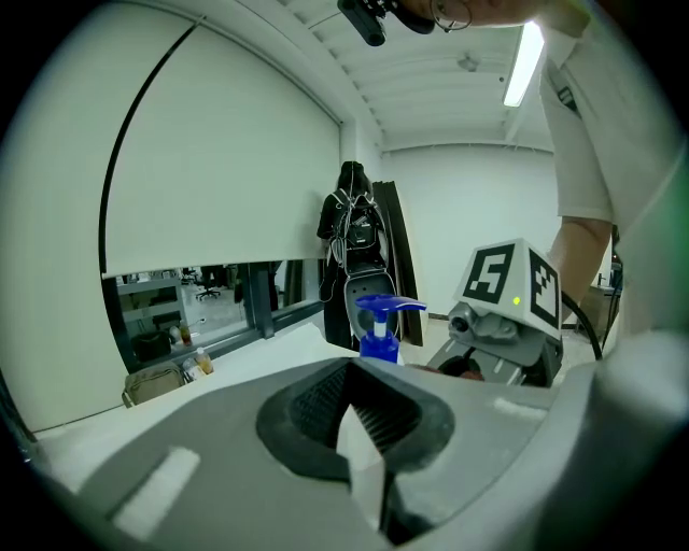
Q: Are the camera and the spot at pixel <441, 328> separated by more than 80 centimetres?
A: yes
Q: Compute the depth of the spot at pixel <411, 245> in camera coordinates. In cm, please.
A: approx. 161.6 centimetres
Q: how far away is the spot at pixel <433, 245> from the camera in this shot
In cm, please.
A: approx. 208.4 centimetres
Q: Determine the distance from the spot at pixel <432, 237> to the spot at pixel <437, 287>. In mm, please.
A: approx. 719 millimetres
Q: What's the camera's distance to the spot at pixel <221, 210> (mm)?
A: approx. 650 millimetres
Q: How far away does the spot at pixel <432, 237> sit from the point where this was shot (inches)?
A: approx. 81.7 inches
